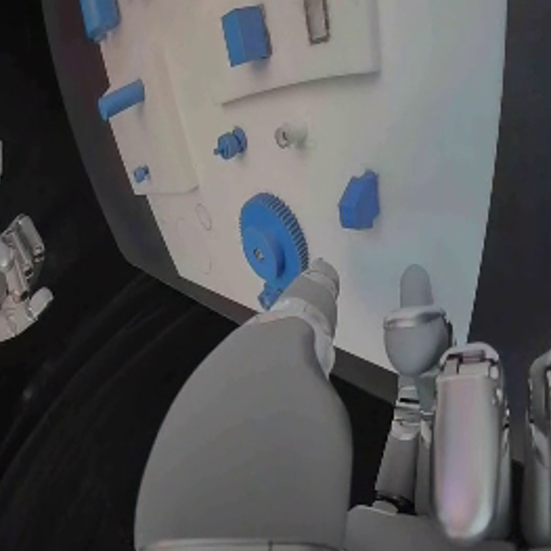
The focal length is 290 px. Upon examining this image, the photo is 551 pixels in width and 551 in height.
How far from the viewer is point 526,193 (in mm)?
91

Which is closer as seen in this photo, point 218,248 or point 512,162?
point 512,162

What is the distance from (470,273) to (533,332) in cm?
4.7

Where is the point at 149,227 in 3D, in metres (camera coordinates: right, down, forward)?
(-0.186, -0.060, 0.417)

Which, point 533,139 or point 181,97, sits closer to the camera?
point 533,139

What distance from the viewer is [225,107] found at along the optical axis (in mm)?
193

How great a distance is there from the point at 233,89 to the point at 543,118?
163 millimetres

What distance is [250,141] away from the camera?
19.3 centimetres

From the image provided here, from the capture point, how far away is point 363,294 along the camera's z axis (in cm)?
18.9

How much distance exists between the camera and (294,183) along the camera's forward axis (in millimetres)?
184

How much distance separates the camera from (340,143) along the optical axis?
0.482 feet

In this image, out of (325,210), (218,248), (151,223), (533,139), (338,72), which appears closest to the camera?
(533,139)

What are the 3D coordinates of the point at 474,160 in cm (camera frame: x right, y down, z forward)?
(8.1, -4.4, 10.1)

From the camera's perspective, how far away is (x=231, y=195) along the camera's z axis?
238mm

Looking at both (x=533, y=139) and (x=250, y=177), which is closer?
(x=533, y=139)

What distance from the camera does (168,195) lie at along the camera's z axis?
0.313 metres

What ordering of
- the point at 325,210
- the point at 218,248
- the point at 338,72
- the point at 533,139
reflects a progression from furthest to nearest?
the point at 218,248
the point at 325,210
the point at 338,72
the point at 533,139

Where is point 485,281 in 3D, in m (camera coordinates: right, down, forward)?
(0.107, -0.001, 0.123)

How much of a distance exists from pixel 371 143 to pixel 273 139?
0.220 feet

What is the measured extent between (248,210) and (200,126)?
0.070 meters

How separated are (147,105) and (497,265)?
285mm

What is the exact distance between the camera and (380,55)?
109mm

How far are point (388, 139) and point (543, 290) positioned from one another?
9.9 centimetres
